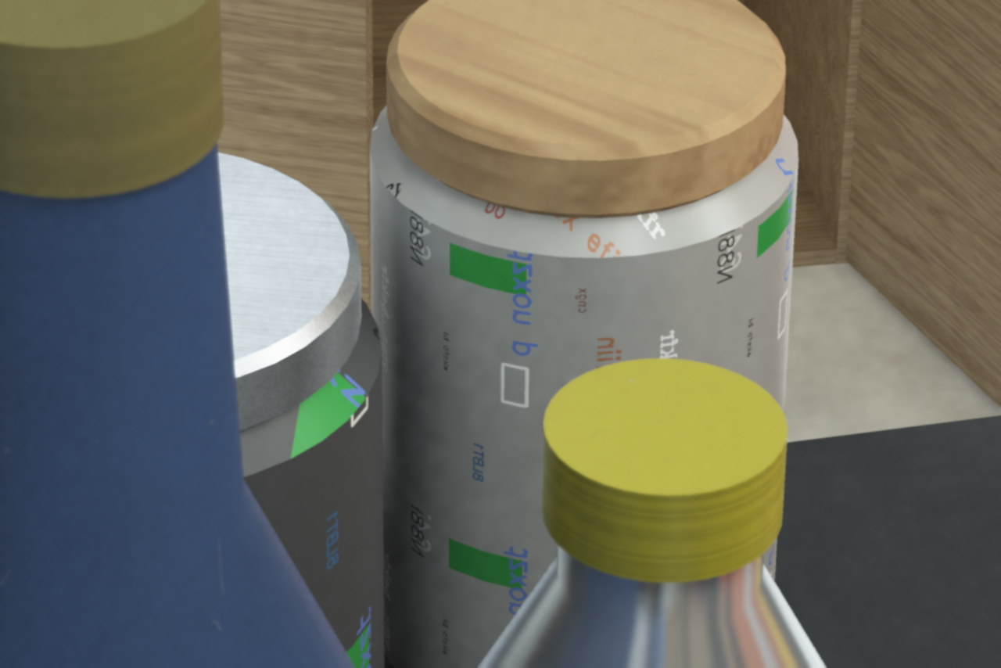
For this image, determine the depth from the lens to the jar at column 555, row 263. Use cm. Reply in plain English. From the lens, the jar at column 555, row 263 is about 72.4 cm away.
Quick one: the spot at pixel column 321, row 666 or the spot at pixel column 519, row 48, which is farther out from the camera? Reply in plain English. Of the spot at pixel column 519, row 48 and the spot at pixel column 321, row 666, the more remote from the camera is the spot at pixel column 519, row 48.
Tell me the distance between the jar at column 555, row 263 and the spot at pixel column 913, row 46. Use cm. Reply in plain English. The jar at column 555, row 263 and the spot at pixel column 913, row 46 are 180.8 cm apart.
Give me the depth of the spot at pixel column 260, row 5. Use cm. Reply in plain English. The photo places the spot at pixel column 260, row 5 at a depth of 236.5 cm.
